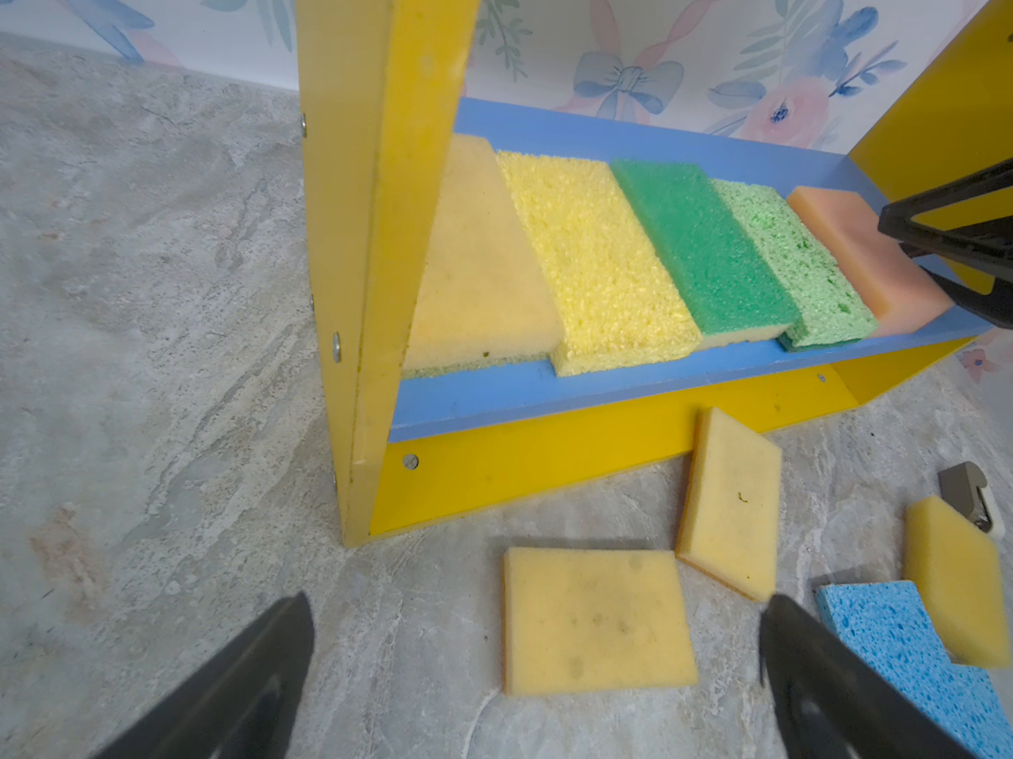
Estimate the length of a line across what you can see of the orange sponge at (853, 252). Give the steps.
Physical span ≈ 11.8 cm
Edge pixels: (797, 187), (919, 329)
Span in pixels = √((919 − 797)² + (329 − 187)²) = 187 px
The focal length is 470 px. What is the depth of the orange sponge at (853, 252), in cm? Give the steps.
Distance from the camera = focal length × physical span / span in pixels = 470 × 11.8 / 187 = 29.7 cm
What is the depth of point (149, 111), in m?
0.386
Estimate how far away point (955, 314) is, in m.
0.358
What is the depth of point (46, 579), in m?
0.218
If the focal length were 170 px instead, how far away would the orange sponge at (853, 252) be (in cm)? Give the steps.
Distance from the camera = focal length × physical span / span in pixels = 170 × 11.8 / 187 = 10.7 cm
